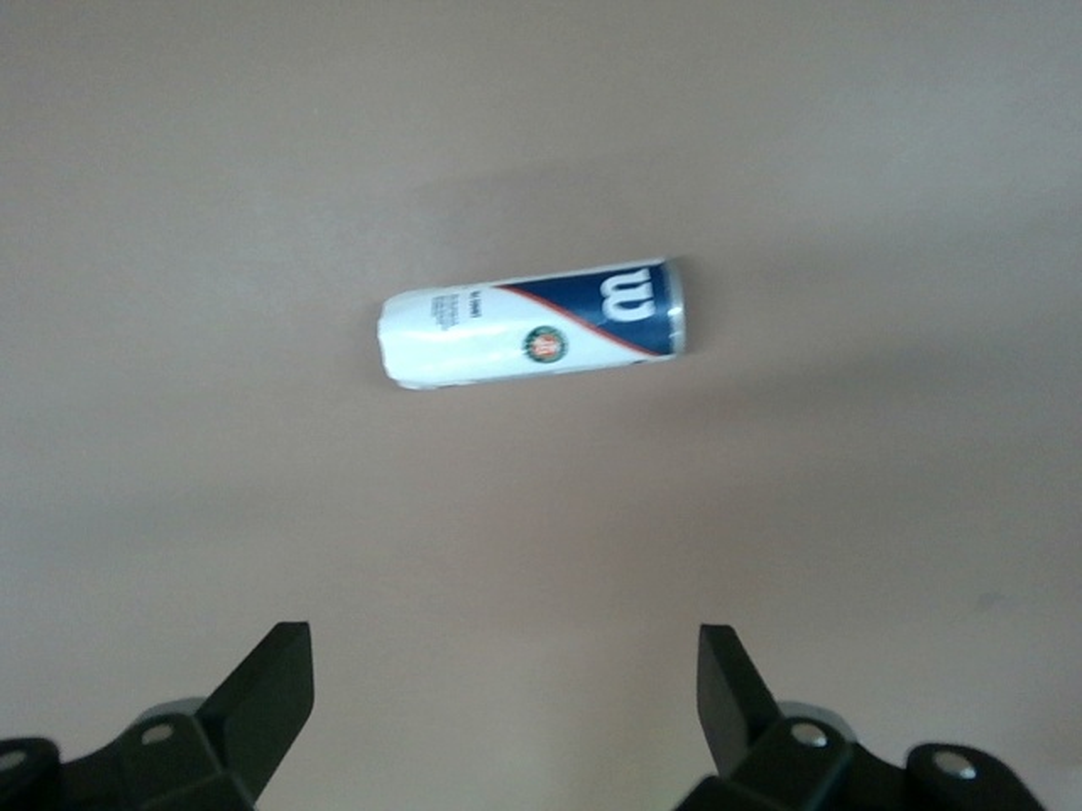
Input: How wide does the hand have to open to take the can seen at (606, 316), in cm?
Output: approximately 7.0 cm
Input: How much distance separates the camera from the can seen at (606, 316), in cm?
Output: approximately 44.6 cm
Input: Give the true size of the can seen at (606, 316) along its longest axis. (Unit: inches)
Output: approximately 8.3 in
